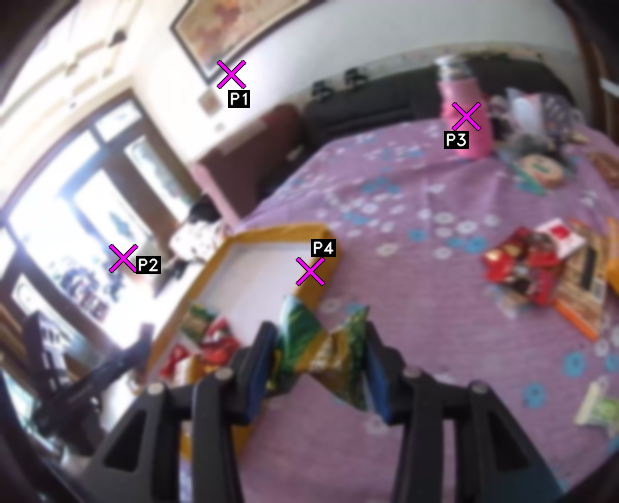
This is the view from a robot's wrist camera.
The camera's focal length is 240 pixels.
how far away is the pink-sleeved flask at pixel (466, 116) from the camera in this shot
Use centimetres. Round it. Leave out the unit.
27
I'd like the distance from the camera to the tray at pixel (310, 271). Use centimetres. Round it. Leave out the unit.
26
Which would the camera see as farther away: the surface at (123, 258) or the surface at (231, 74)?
surface at (123, 258)
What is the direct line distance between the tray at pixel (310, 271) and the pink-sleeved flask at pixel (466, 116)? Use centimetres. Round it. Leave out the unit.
35
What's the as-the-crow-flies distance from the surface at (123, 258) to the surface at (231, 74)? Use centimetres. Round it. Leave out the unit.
250
